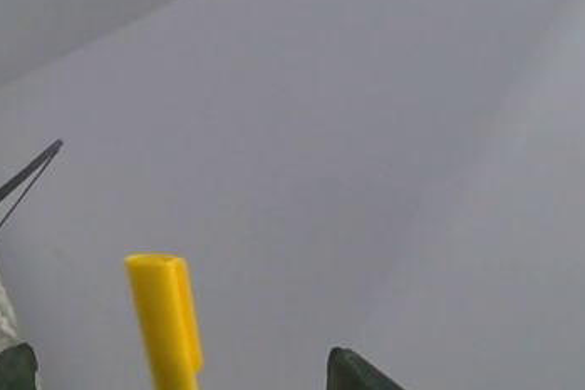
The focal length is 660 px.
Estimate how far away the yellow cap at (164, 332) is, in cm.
16.2
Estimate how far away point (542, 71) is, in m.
0.79
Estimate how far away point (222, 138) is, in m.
0.86
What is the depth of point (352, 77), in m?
0.83
